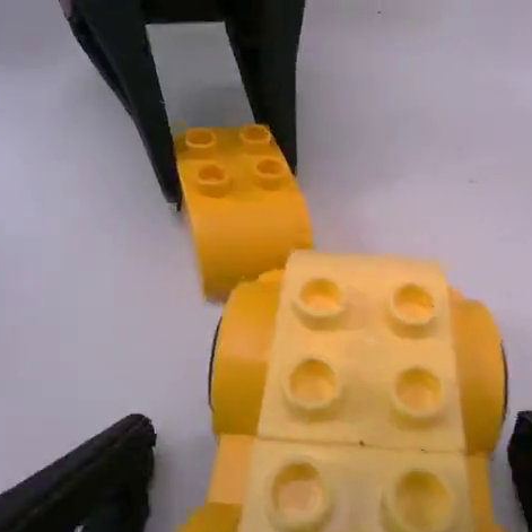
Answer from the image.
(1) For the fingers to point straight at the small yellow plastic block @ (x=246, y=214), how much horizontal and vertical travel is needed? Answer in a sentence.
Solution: Adjust 2.4 centimetres left and 3.5 centimetres up.
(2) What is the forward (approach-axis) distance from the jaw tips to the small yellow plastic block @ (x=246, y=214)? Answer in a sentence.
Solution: That'd be 4.5 centimetres.
